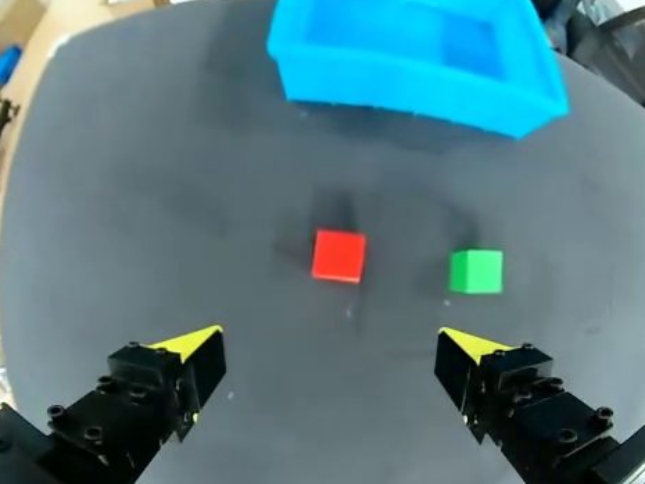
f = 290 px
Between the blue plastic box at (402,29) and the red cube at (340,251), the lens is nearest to the red cube.
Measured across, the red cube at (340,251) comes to 3cm.
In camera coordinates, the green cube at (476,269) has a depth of 18cm.
